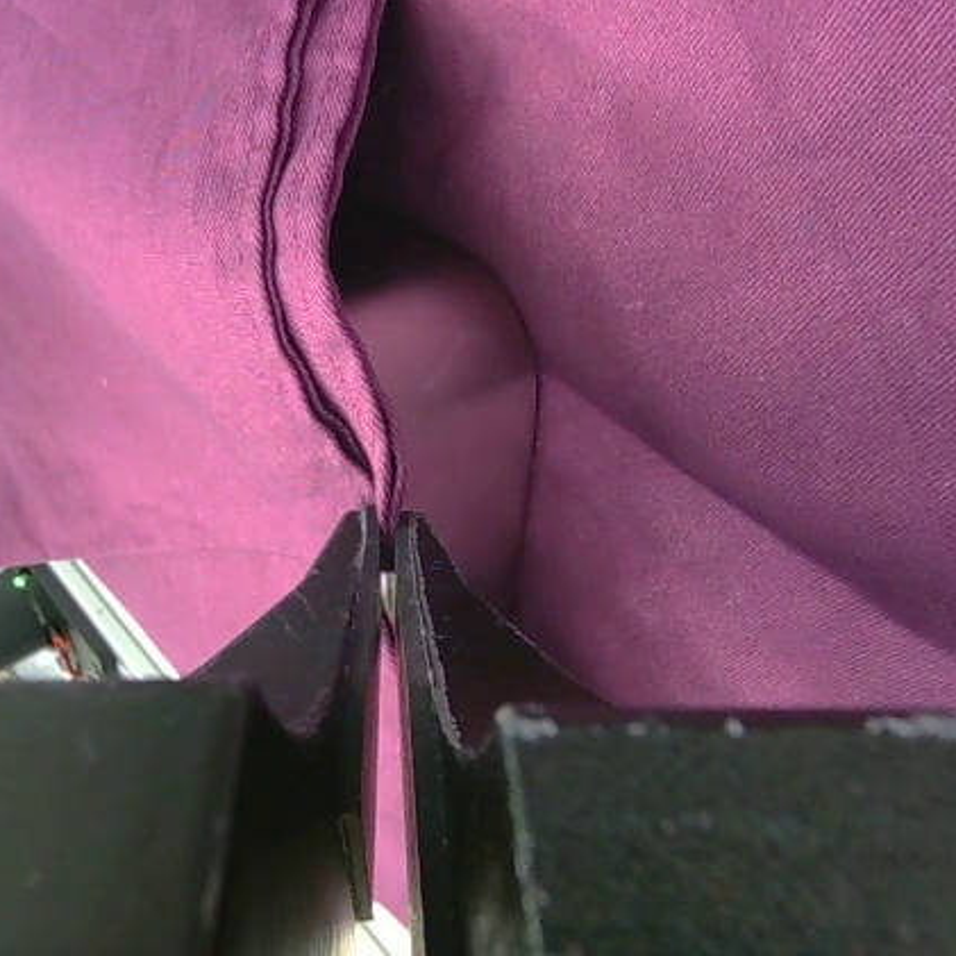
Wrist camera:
Input: Robot, how far are your fingertips from the fabric seen at (759, 128) in mm? Just the number.
Output: 83
